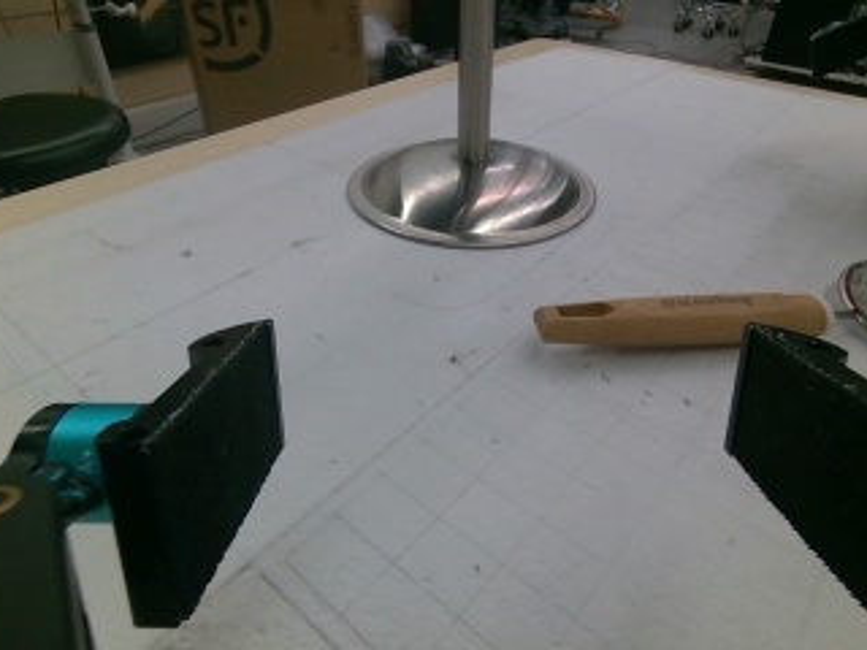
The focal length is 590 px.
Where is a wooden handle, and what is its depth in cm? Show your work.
Pixel: (673, 320)
Endpoints: (680, 296), (682, 344)
Size in pixels = sqrt((682 - 680)**2 + (344 - 296)**2) = 48 px
True size ~ 2.0 cm
Distance from the camera = focal length * true size / size in pixels = 590 * 2.0 / 48 = 24.6 cm
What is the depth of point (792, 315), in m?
0.240
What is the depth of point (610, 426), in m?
0.212
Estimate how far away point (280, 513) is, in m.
0.182
